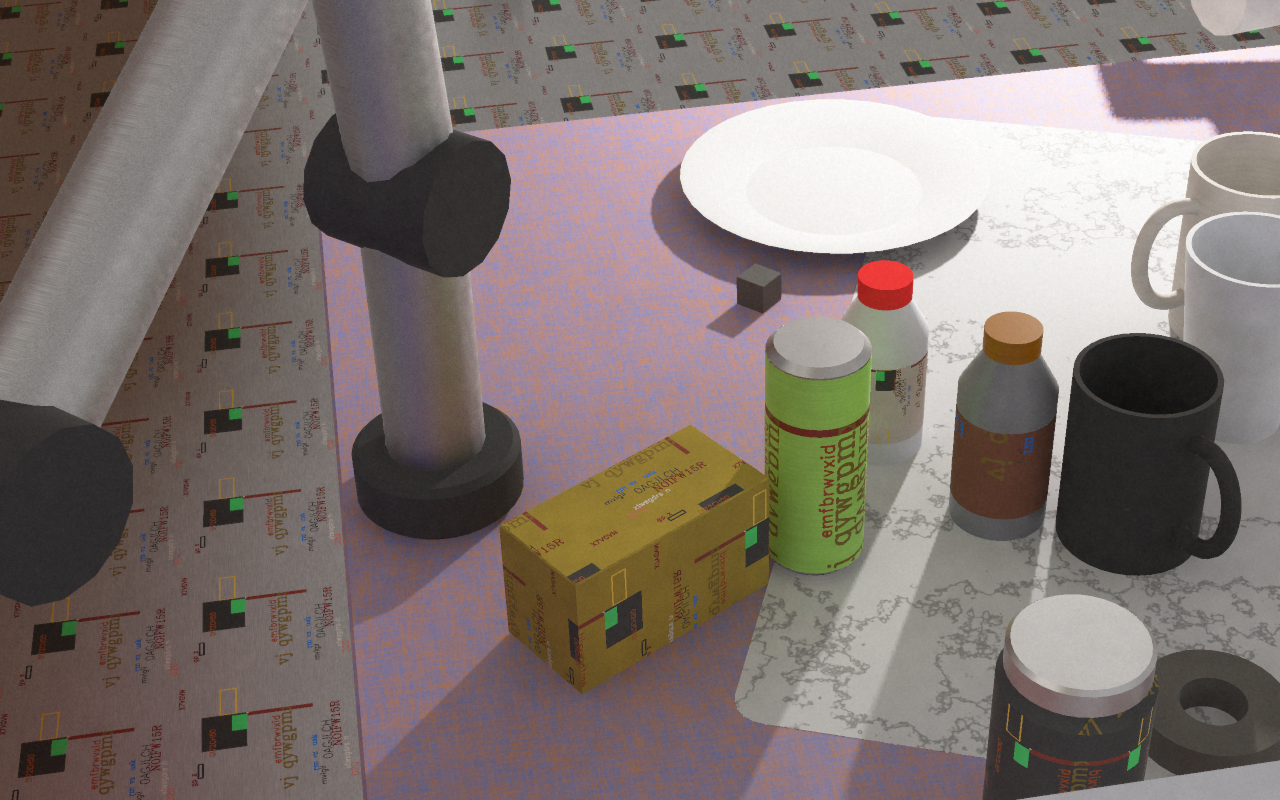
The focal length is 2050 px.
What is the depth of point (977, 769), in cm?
96.3
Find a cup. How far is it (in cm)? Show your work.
Pixel: (1238, 317)
Opposite edges: (1231, 212), (1231, 442)
Apparent size = 442 - 212 = 230 px
Real size: about 12.9 cm
Depth = focal length * real size / apparent size = 2050 * 12.9 / 230 = 115.0 cm
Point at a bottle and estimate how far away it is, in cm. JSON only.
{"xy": [892, 359], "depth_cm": 111.0}
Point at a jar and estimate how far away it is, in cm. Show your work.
Pixel: (1071, 699)
Opposite edges: (993, 693), (1155, 709)
Apparent size = sqrt((1155 - 993)^2 + (709 - 693)^2) = 163 px
Real size: about 6.3 cm
Depth = focal length * real size / apparent size = 2050 * 6.3 / 163 = 79.2 cm
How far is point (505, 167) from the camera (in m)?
1.031
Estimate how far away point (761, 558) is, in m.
1.058
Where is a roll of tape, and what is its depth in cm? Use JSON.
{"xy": [1220, 691], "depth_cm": 98.4}
